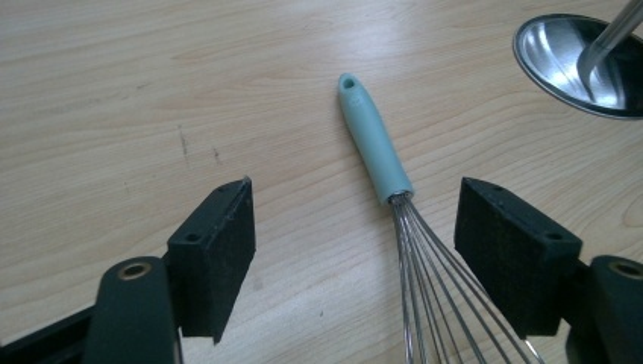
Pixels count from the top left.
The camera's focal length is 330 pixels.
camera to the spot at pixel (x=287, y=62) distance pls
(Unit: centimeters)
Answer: I'd say 29.7cm.
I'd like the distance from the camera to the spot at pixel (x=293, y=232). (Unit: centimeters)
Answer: About 21.4cm from the camera.
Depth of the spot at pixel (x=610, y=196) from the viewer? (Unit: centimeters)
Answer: It's roughly 23.8cm from the lens.
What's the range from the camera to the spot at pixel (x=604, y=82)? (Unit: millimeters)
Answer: Looks like 293mm.
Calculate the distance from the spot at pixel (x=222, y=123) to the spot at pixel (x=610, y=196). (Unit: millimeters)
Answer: It comes to 295mm.
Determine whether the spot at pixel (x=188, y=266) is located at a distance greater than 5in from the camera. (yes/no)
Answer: no
